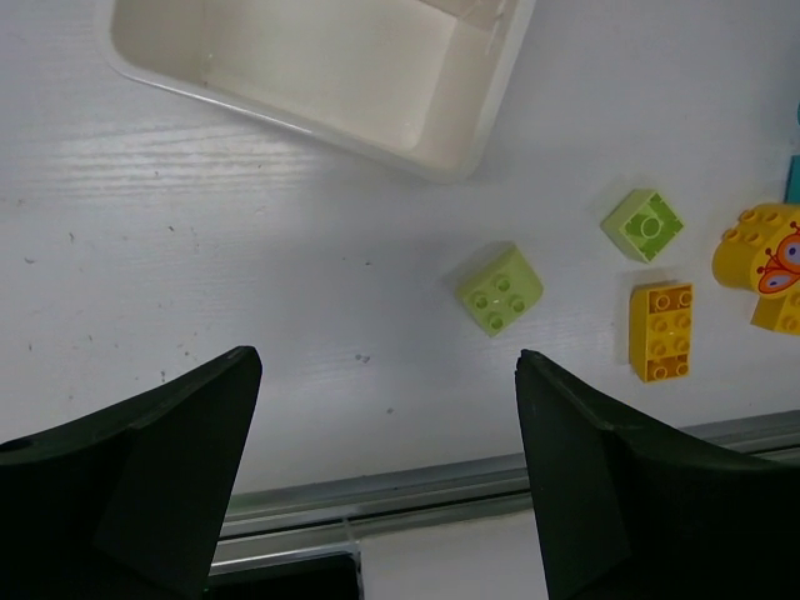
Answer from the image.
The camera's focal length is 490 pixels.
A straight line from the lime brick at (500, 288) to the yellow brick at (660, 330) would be 4 inches long.
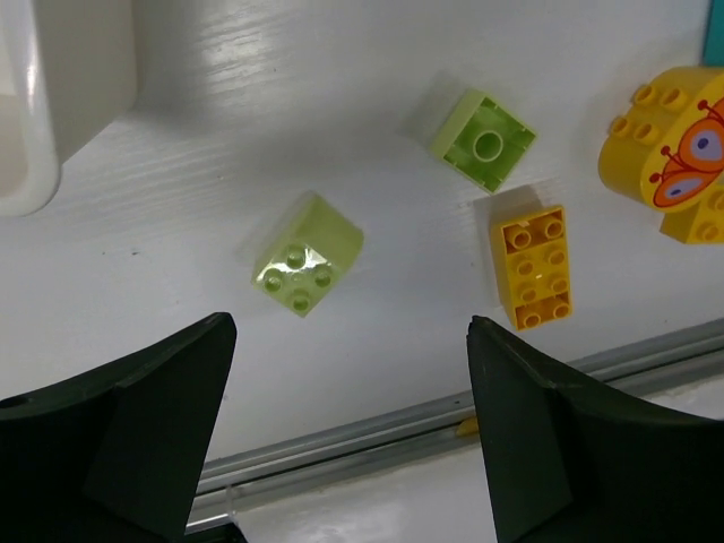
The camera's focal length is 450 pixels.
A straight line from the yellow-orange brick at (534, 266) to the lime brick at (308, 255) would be 4 inches long.
